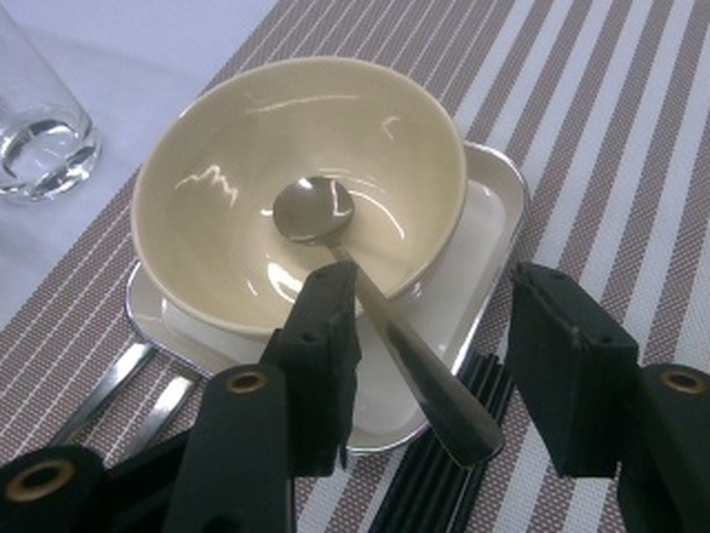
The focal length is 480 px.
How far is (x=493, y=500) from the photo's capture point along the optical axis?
179 mm

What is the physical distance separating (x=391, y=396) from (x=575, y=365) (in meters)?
0.136

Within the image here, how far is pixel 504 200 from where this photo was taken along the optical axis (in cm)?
23.0

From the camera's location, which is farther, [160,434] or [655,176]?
[655,176]

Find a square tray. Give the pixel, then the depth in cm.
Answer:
(482, 252), 22.2 cm

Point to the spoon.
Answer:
[364,294]

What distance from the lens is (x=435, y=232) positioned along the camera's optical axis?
0.598 feet

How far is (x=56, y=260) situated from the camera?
260 mm

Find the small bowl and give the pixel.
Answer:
(236, 154)

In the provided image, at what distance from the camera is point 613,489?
174 millimetres

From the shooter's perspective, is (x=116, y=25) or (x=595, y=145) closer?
(x=595, y=145)

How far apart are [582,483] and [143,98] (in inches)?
12.38

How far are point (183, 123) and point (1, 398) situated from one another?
0.500ft

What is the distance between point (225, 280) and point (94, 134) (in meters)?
0.152

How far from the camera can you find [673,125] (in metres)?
0.243

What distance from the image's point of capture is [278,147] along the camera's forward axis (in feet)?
0.729

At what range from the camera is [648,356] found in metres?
0.193

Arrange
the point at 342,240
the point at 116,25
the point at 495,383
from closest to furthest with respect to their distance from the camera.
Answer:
1. the point at 495,383
2. the point at 342,240
3. the point at 116,25

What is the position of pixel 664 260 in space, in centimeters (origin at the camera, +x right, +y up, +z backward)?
(14.2, 0.3, -21.0)

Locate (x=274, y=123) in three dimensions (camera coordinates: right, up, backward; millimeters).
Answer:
(-35, 63, -216)
